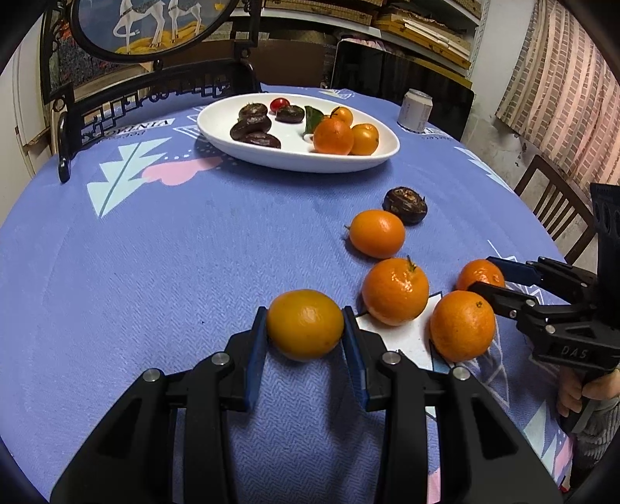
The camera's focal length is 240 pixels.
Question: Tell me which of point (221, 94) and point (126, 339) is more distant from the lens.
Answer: point (221, 94)

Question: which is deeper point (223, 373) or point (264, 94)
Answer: point (264, 94)

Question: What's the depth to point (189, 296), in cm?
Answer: 13.0

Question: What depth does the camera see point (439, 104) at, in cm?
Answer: 103.9

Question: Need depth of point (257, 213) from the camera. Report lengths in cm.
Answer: 18.5

